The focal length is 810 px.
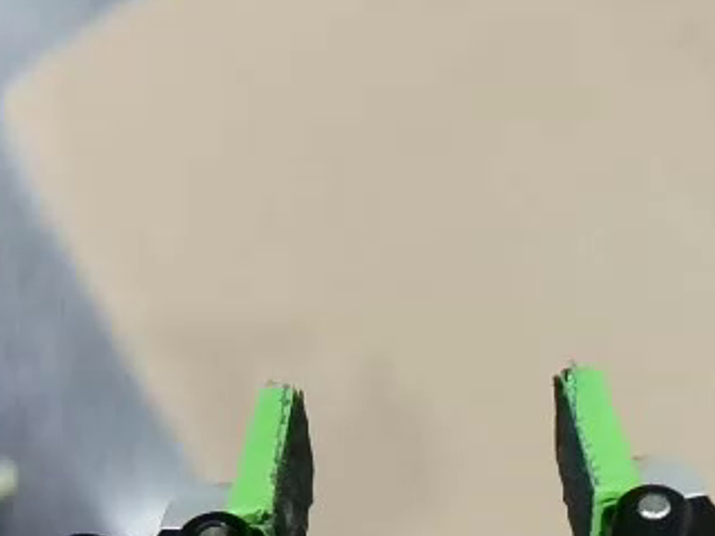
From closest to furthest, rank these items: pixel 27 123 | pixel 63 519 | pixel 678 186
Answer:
pixel 678 186 → pixel 27 123 → pixel 63 519

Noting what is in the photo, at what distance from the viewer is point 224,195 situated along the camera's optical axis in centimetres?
38.4

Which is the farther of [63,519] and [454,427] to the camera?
[63,519]

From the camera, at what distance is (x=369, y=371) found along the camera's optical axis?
1.225ft

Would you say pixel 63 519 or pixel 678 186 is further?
pixel 63 519

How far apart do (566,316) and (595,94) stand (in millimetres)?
105

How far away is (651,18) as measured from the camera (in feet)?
1.185

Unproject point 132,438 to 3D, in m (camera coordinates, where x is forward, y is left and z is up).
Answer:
(1.294, 0.373, -0.286)

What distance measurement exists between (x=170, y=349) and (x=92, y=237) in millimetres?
69

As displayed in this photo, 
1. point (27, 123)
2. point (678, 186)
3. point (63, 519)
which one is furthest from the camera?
point (63, 519)

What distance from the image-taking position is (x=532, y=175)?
36.6 centimetres

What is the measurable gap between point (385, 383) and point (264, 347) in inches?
2.32

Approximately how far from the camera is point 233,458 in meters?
0.380

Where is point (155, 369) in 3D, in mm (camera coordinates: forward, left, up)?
(386, 99, -50)

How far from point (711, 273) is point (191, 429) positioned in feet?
0.848

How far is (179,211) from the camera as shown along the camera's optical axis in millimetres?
386

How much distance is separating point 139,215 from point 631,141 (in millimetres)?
239

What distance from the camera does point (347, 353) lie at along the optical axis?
0.375 m

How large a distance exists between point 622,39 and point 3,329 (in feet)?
4.072

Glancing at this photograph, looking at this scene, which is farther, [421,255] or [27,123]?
[27,123]

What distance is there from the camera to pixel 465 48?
0.372m

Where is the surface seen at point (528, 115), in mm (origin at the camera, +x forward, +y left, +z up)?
(367, -80, 71)

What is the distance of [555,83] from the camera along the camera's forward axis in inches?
14.42
